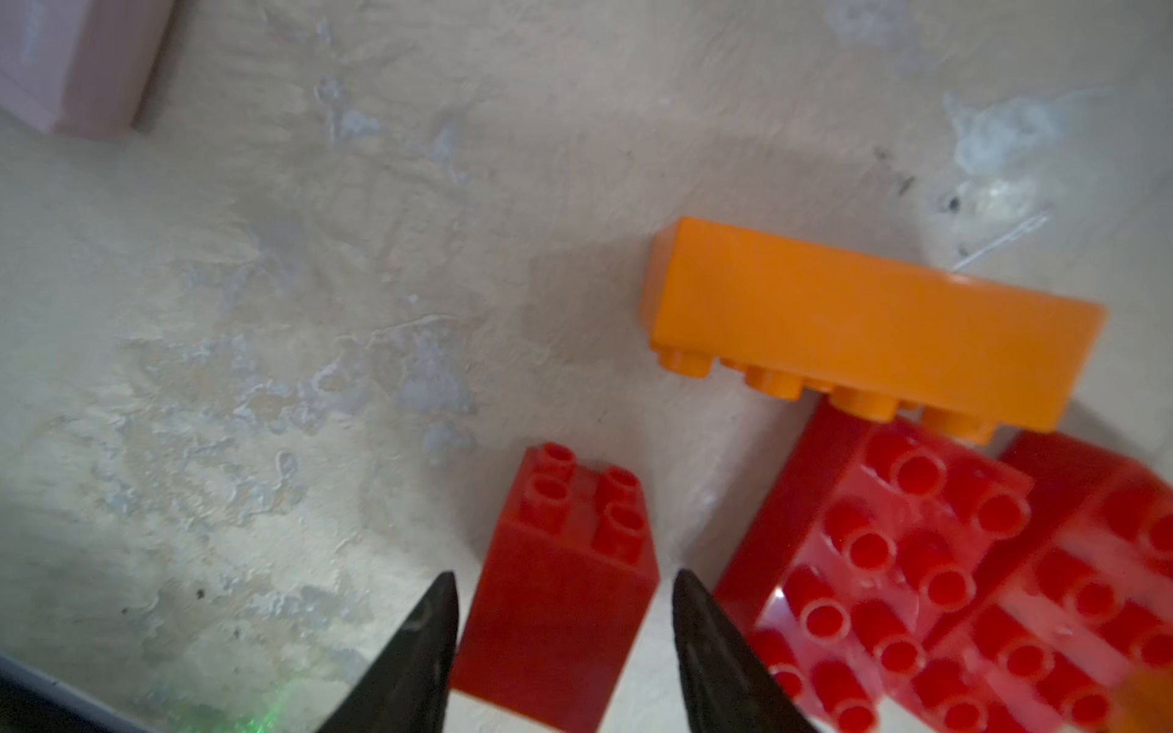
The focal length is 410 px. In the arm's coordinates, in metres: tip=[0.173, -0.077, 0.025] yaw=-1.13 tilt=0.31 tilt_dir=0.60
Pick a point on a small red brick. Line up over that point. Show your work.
Small red brick: at (557, 608)
Going straight down, the gripper lands at: (567, 587)
Error right in the image ≈ -0.001 m
Error up in the image ≈ 0.007 m (measured in the arm's xy plane; from this camera angle, the point appears below the landing spot)
Image right, in the arm's axes = (cos(yaw), sin(yaw)) = (cos(-1.13), sin(-1.13)) = (0.427, -0.904)
Image up, in the arm's axes = (-sin(yaw), cos(yaw)) = (0.904, 0.427)
Move = error right × image right + error up × image up = -0.001 × (0.427, -0.904) + 0.007 × (0.904, 0.427) = (0.006, 0.004) m
Target = tip + move = (0.173, -0.077) + (0.006, 0.004) = (0.179, -0.073) m
Length of the move = √(0.006² + 0.004²) = 0.007 m
Lined up before moving (within 0.02 m)? 0.007 < 0.02, so yes
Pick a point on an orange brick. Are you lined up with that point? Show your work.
Orange brick: at (870, 324)
Going straight down, the gripper lands at: (567, 587)
Error right in the image ≈ 0.049 m
Error up in the image ≈ 0.059 m
Image right, in the arm's axes = (cos(yaw), sin(yaw)) = (cos(-1.13), sin(-1.13)) = (0.427, -0.904)
Image up, in the arm's axes = (-sin(yaw), cos(yaw)) = (0.904, 0.427)
Move = error right × image right + error up × image up = 0.049 × (0.427, -0.904) + 0.059 × (0.904, 0.427) = (0.074, -0.019) m
Target = tip + move = (0.173, -0.077) + (0.074, -0.019) = (0.247, -0.096) m
Length of the move = √(0.074² + (-0.019)²) = 0.076 m
Lined up (within 0.02 m)? 0.076 ≥ 0.02, so no
